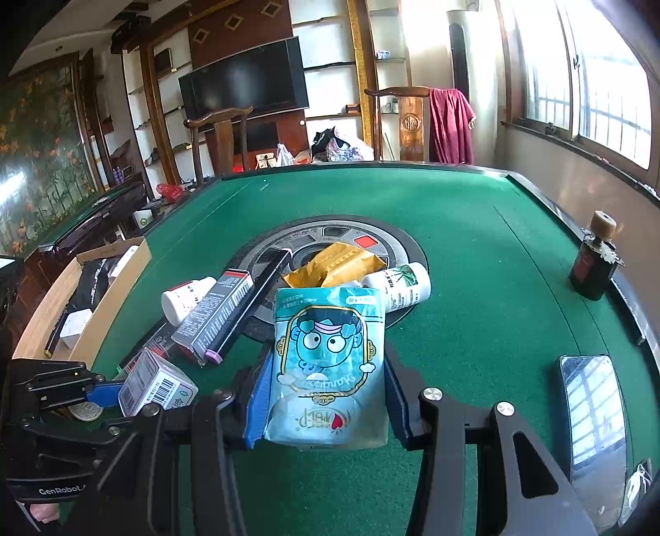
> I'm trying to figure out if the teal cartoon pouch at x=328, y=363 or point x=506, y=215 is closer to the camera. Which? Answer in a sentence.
Comparing the teal cartoon pouch at x=328, y=363 and point x=506, y=215, the smaller distance from the camera belongs to the teal cartoon pouch at x=328, y=363.
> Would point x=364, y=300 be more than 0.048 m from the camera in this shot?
Yes.
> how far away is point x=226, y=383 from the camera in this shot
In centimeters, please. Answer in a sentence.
From the lens, point x=226, y=383 is about 17.1 cm away.
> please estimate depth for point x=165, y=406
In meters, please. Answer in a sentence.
Point x=165, y=406 is at a depth of 0.117 m.
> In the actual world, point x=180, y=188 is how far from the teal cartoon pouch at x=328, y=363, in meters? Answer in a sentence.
distance from point x=180, y=188 to the teal cartoon pouch at x=328, y=363 is roughly 2.845 m
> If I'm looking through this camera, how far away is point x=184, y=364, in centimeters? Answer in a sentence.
Relative to the camera, point x=184, y=364 sits at a depth of 18.6 cm.
